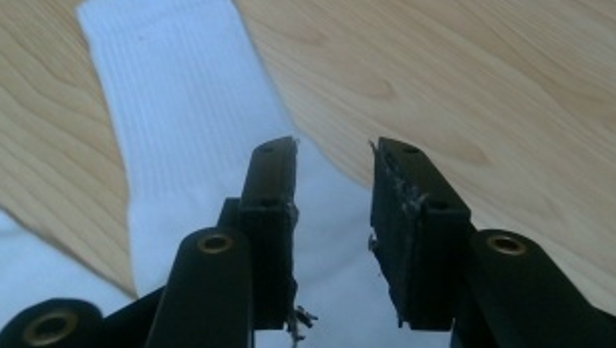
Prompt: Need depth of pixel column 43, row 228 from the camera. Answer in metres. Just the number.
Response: 0.167

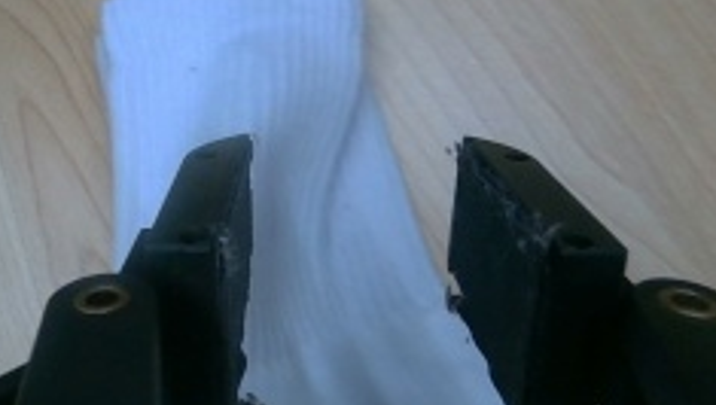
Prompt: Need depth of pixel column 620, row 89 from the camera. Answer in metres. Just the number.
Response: 0.188

